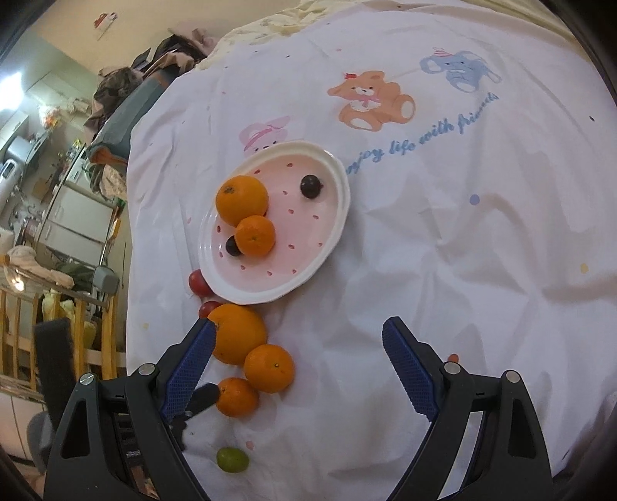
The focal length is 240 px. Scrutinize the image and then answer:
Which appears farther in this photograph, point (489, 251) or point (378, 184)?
point (378, 184)

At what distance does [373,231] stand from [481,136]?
16.2 cm

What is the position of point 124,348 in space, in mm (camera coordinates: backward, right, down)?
(-1189, -1170, 614)

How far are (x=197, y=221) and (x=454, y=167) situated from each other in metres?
0.335

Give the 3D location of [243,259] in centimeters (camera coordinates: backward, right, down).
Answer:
(-27.5, -6.6, 0.3)

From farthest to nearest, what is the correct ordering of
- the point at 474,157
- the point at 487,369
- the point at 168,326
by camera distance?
the point at 168,326
the point at 474,157
the point at 487,369

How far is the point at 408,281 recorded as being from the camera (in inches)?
6.87

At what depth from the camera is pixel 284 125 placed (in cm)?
32.1

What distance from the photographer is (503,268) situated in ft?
0.452

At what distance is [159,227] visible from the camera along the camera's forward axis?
0.359 metres

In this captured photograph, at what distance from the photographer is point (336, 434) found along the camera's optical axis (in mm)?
145

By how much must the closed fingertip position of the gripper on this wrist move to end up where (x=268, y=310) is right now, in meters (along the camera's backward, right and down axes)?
(-0.107, -0.033, 0.018)

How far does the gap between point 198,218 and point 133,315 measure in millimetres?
192

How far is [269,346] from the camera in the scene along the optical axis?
20.0 centimetres

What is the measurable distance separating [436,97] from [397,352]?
0.293m

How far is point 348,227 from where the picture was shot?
8.34 inches

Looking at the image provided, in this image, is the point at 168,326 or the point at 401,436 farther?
the point at 168,326

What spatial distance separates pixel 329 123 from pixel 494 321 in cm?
28.7

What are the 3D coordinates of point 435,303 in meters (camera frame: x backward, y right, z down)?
(-0.161, 0.106, 0.037)

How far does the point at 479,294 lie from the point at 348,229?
128 millimetres

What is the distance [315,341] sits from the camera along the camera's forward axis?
7.84 inches

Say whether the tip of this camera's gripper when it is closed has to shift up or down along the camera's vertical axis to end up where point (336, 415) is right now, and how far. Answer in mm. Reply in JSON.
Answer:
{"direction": "down", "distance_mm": 88}

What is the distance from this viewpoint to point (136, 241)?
1.153 ft

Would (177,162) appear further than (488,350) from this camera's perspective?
Yes

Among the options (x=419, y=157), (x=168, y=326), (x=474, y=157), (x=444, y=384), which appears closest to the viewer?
(x=444, y=384)

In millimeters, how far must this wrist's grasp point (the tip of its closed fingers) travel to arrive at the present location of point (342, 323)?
72

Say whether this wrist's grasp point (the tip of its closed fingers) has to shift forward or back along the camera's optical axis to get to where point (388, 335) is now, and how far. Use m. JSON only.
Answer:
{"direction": "back", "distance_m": 0.024}
